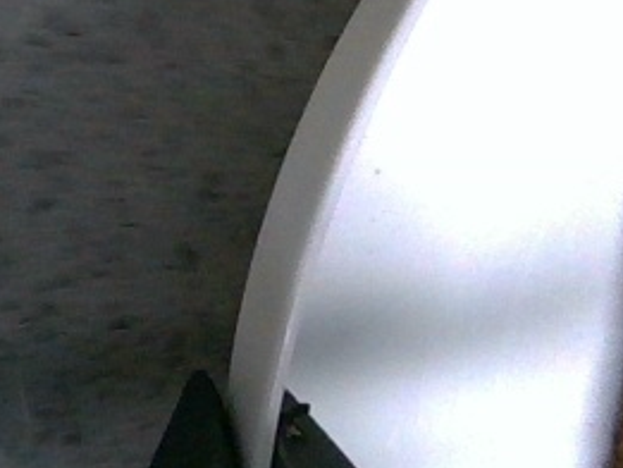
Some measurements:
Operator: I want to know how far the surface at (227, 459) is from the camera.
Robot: It's about 8.3 cm away.
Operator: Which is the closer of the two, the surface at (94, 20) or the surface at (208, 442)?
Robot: The surface at (208, 442).
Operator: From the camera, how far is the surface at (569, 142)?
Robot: Somewhere near 12.9 cm.
